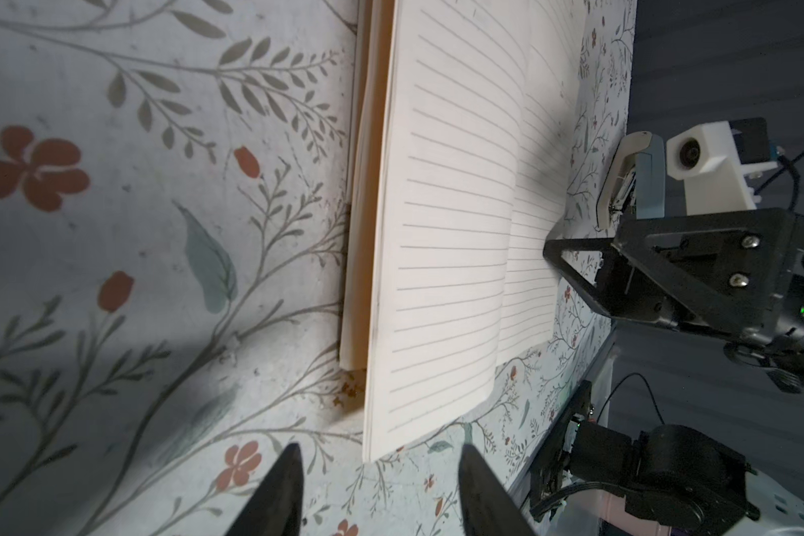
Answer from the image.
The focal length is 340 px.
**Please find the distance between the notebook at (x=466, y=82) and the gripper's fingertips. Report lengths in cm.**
13.9 cm.

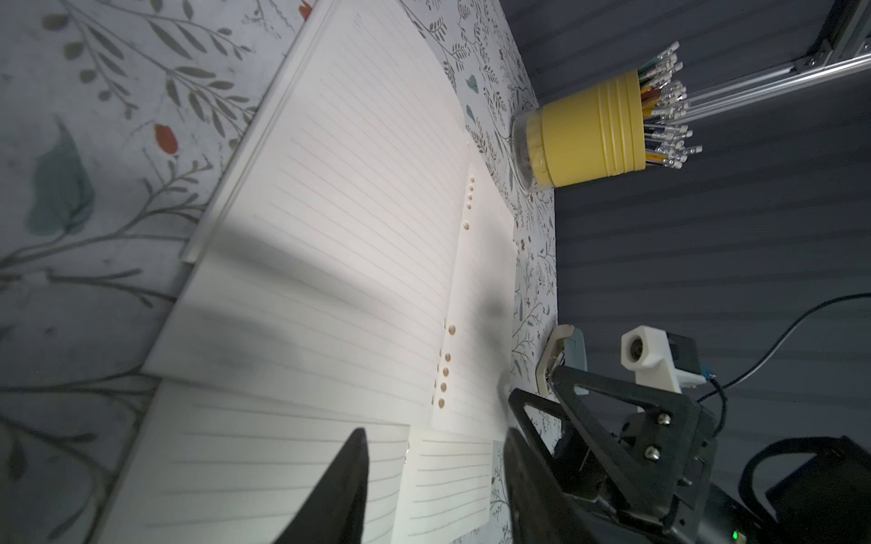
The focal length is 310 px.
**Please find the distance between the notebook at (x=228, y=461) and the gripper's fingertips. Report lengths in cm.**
8.2 cm.

